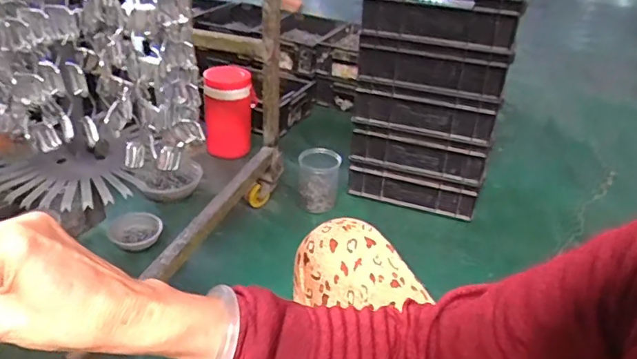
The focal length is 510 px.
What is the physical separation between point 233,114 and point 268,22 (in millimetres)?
412

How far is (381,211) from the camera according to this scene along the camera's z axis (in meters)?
1.343

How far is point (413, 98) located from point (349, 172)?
25.8 centimetres

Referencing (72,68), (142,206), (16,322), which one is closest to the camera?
(16,322)

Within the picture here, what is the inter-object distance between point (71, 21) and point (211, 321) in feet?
1.033

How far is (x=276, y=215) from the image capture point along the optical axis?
4.266 ft

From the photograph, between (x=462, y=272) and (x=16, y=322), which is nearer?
(x=16, y=322)

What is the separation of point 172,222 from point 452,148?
70.0cm

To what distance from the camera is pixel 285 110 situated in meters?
1.581

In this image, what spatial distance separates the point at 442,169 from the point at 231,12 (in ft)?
3.876

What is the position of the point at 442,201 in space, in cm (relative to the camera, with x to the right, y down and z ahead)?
(31.5, 5.7, 129.5)

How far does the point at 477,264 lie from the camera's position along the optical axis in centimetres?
120.6

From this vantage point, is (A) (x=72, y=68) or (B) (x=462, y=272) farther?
(B) (x=462, y=272)

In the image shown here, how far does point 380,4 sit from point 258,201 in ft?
1.816

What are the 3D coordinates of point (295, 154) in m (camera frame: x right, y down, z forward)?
(-0.068, -0.074, 1.507)

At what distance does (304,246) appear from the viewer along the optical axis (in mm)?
573

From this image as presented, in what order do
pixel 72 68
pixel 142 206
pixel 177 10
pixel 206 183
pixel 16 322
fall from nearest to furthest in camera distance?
pixel 16 322, pixel 72 68, pixel 177 10, pixel 142 206, pixel 206 183

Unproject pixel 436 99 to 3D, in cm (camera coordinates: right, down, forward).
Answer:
(27.4, -18.6, 118.6)

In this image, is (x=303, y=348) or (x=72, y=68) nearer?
(x=303, y=348)

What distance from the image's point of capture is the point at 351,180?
1.342m

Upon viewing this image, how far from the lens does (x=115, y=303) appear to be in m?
0.275

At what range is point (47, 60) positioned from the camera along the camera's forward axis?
468mm

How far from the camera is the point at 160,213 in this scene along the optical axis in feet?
4.096
